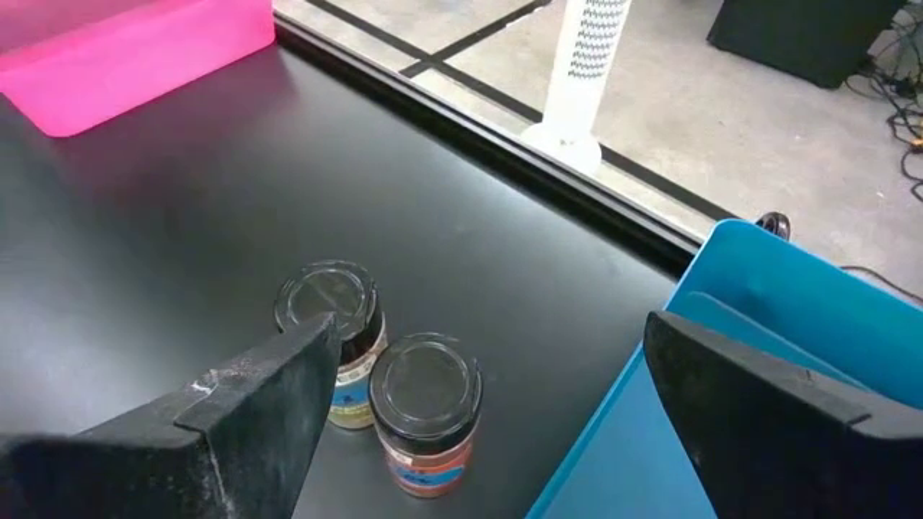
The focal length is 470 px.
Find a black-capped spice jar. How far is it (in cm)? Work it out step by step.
Location: (424, 384)
Edge pixels: (375, 415), (478, 415)
Apparent size = 478 - 375 = 103 px
Real size ≈ 3.8 cm
Depth = focal length × real size / apparent size = 470 × 3.8 / 103 = 17.3 cm
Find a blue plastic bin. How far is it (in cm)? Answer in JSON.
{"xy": [765, 293], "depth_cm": 30.5}
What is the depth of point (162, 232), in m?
0.348
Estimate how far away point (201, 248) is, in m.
0.341
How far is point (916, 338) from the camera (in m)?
0.261
